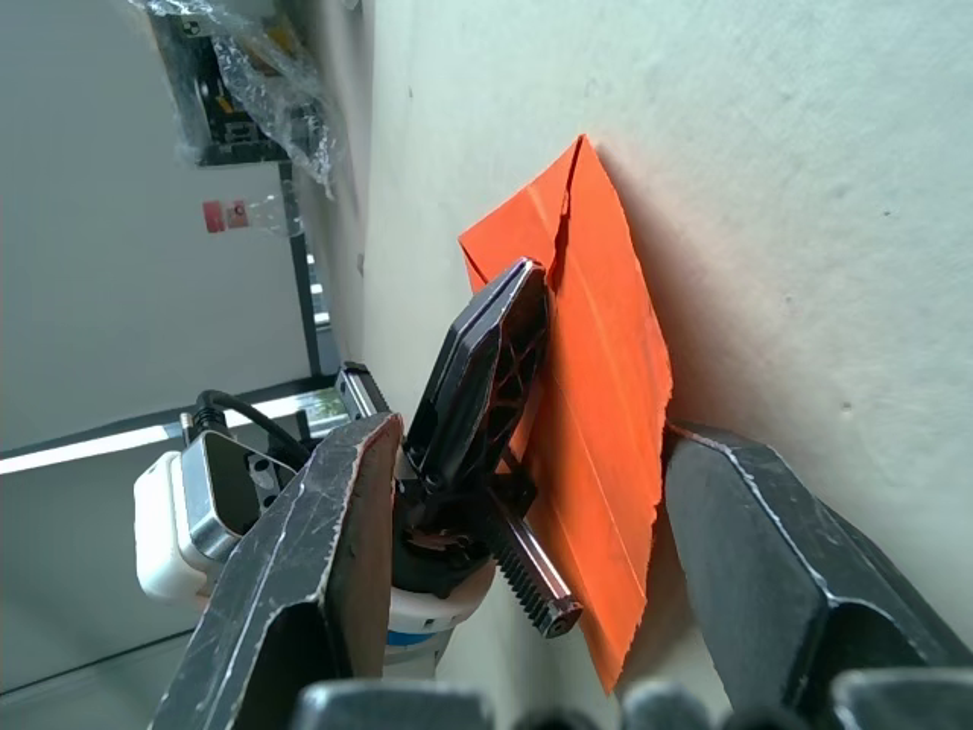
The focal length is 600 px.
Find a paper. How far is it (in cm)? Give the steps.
Location: (589, 441)
Opposite edges: (534, 181), (642, 613)
Span in the image = √((642 - 534)² + (613 - 181)²) = 445 px
True span ≈ 10.6 cm
Depth = focal length · true span / span in the image = 600 · 10.6 / 445 = 14.3 cm
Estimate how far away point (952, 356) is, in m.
0.071
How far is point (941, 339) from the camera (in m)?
0.071
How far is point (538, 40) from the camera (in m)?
0.148
